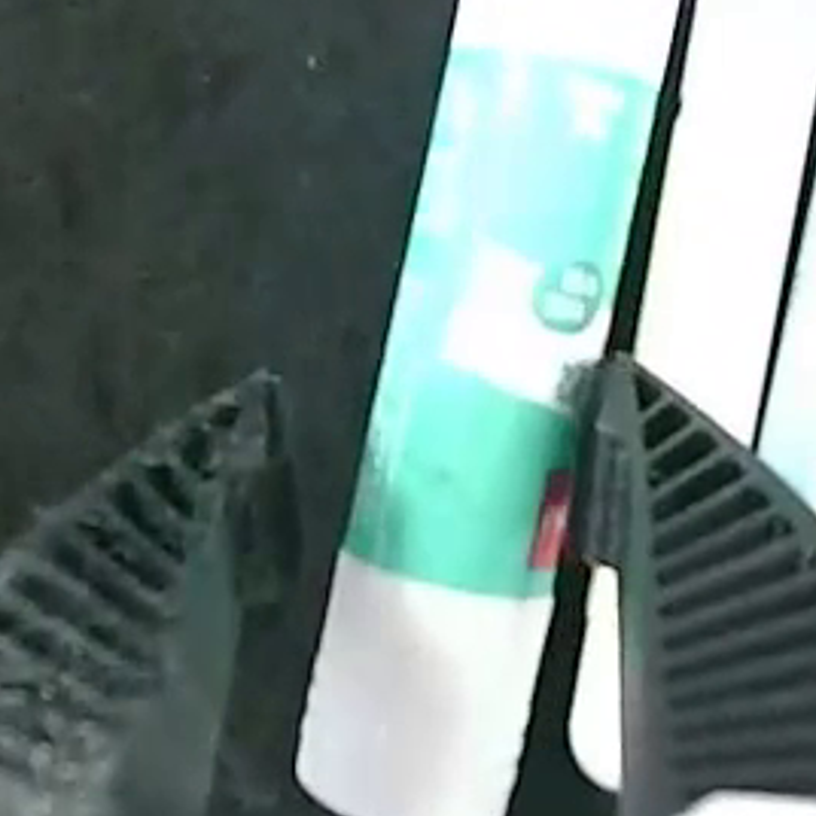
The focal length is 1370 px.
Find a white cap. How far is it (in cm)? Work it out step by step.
Position in the image: (424, 671)
Edge pixels: (311, 681), (525, 726)
Span in pixels = √((525 − 311)² + (726 − 681)²) = 219 px
Physical span ≈ 2.1 cm
Distance = focal length × physical span ÷ span in pixels = 1370 × 2.1 ÷ 219 = 13.1 cm
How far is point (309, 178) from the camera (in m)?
0.143
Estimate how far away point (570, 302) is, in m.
0.129
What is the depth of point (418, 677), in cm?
12.9
